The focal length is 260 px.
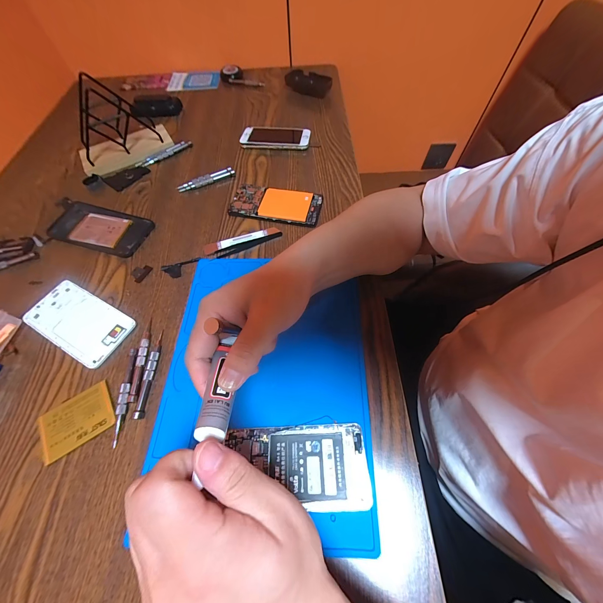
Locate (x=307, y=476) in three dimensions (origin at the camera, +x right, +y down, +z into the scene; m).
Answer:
(0.005, 0.169, 0.252)

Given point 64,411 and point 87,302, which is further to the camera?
point 87,302

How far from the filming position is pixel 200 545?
0.121 m

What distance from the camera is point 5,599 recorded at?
0.735ft

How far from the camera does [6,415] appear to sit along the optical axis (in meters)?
0.297

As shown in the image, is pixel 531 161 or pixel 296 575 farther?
pixel 531 161

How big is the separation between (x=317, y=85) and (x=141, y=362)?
72.1 centimetres

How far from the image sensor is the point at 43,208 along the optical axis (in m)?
0.458

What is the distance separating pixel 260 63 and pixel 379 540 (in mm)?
982

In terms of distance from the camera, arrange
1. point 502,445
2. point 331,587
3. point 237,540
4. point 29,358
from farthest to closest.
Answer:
point 29,358 > point 502,445 > point 331,587 > point 237,540

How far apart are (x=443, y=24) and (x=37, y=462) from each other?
936 mm

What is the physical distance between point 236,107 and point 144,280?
1.597 feet

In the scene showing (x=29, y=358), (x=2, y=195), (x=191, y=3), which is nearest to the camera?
(x=29, y=358)

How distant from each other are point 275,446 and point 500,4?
93.8 cm

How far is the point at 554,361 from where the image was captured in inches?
9.37

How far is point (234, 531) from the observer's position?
0.428 feet

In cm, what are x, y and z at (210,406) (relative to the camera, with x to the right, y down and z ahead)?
(-5.9, 6.9, 17.0)

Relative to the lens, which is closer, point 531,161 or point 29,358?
point 531,161

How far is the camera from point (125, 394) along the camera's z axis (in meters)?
0.292

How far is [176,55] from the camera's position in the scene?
0.762m

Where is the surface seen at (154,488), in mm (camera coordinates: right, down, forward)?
(-70, 90, 125)

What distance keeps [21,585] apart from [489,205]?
0.566m

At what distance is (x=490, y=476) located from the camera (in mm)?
311
